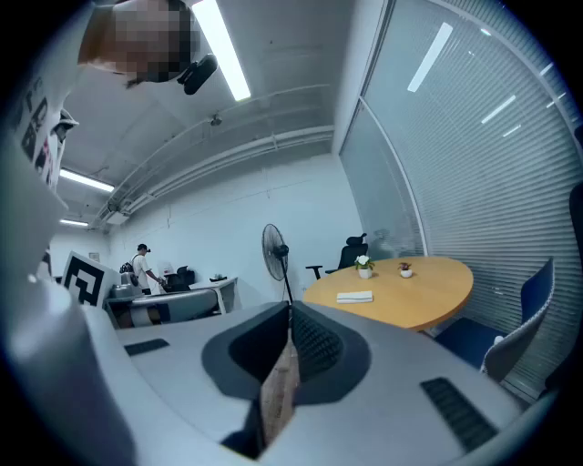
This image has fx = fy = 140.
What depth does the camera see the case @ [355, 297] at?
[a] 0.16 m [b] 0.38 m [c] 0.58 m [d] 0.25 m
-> c
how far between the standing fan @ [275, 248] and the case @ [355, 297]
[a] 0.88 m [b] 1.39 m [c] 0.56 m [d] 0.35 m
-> b
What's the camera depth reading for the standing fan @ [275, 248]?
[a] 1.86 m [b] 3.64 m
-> a
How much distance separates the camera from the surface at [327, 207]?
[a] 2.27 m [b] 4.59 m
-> a
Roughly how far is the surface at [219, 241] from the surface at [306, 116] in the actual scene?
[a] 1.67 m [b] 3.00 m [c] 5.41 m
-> b
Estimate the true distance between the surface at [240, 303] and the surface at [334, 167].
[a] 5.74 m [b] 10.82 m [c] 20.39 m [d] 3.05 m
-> d
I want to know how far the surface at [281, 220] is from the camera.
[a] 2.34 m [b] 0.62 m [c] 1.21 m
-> a
